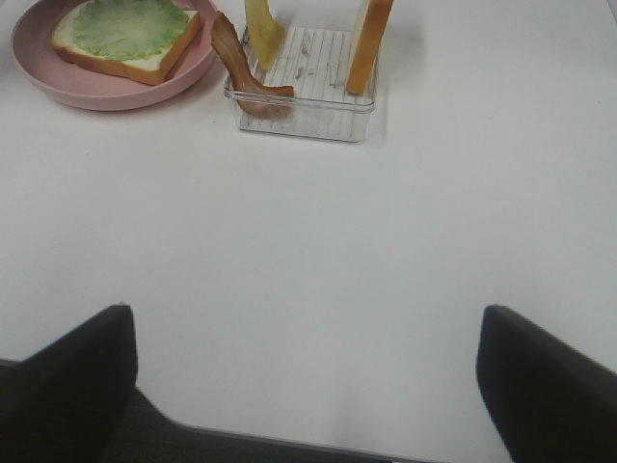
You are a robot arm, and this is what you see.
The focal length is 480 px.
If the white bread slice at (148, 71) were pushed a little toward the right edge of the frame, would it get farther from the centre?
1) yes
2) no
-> 2) no
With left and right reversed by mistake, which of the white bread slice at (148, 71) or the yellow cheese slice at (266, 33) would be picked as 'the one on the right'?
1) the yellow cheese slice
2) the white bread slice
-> 2) the white bread slice
